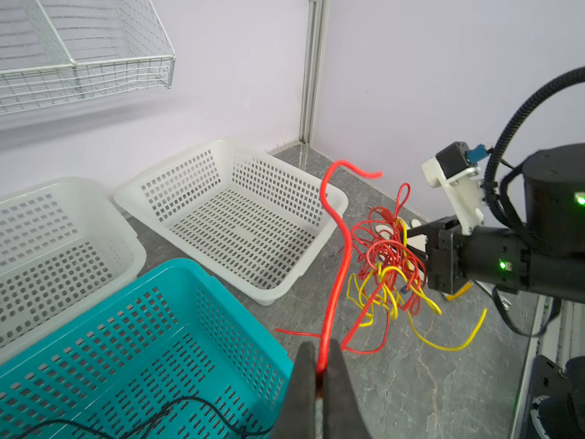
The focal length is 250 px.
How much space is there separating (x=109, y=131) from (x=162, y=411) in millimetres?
445

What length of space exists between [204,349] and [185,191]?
30.6cm

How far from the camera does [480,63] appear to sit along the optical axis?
44.8 cm

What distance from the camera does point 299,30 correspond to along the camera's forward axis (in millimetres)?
643

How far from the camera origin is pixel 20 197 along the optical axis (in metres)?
0.426

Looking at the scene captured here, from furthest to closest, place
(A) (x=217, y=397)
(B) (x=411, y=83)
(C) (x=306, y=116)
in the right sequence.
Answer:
(C) (x=306, y=116), (B) (x=411, y=83), (A) (x=217, y=397)

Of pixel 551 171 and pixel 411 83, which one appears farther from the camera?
pixel 411 83

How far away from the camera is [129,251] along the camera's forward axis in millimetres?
375

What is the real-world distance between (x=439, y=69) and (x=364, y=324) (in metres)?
0.515

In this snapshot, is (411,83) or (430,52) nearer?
(430,52)

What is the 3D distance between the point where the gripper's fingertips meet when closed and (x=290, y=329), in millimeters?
330

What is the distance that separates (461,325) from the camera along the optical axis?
0.419 meters

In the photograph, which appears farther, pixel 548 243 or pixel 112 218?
pixel 112 218

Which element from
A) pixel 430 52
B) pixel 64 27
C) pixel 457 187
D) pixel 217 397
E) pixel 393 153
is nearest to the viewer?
pixel 457 187

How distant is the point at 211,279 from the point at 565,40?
2.136ft

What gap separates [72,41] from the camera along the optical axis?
392 mm

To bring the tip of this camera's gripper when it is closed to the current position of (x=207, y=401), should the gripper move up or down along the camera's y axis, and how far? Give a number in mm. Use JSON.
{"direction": "down", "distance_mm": 170}

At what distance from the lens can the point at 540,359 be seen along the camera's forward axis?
0.375 meters

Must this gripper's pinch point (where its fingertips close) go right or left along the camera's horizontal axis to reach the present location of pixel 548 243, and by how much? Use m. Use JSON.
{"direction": "right", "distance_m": 0.198}

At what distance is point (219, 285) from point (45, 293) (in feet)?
1.010

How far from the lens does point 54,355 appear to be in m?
0.286

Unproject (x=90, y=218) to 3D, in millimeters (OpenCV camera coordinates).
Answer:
(-358, -2, 473)

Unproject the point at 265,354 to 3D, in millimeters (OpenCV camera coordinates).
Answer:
(-29, 142, 284)

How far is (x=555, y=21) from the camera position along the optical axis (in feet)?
1.177

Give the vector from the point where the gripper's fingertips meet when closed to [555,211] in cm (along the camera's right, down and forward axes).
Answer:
(18.5, -5.5, 6.9)

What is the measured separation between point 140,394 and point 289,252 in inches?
11.42

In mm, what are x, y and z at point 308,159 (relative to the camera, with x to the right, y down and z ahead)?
(54, -172, 750)
